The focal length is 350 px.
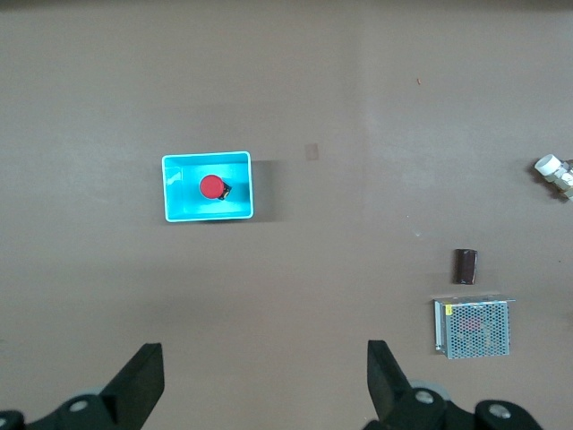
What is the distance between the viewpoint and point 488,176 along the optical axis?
63.0 centimetres

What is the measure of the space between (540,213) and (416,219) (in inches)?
8.97

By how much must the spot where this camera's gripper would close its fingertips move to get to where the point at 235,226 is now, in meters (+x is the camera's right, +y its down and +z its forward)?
(-0.089, -0.049, 0.474)

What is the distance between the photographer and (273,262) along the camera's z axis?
25.25 inches

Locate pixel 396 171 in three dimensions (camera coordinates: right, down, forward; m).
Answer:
(0.195, -0.086, 0.631)

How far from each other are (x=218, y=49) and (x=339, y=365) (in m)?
0.620

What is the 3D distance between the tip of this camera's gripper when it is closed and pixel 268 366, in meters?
0.534

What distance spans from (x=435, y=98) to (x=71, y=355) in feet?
2.721

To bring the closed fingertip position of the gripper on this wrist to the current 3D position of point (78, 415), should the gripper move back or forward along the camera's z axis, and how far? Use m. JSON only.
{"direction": "back", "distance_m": 0.066}

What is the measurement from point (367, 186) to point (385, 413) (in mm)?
543

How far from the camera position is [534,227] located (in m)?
0.634

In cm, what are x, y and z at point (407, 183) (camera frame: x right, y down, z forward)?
(21.6, -6.5, 63.2)

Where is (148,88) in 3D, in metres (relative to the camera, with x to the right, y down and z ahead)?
(-0.256, -0.237, 0.625)

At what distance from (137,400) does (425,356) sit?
640mm

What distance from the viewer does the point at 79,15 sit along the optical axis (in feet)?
2.029

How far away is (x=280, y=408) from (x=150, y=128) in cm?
57.7

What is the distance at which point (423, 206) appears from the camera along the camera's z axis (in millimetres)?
634

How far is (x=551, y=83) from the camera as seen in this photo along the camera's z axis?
24.35 inches

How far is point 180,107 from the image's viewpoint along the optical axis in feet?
2.056

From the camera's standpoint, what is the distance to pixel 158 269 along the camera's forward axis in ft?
2.109

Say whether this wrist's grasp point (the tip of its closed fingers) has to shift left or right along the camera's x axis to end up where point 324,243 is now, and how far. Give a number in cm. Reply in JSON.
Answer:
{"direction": "right", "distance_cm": 7.5}

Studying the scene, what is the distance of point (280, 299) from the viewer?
645 millimetres
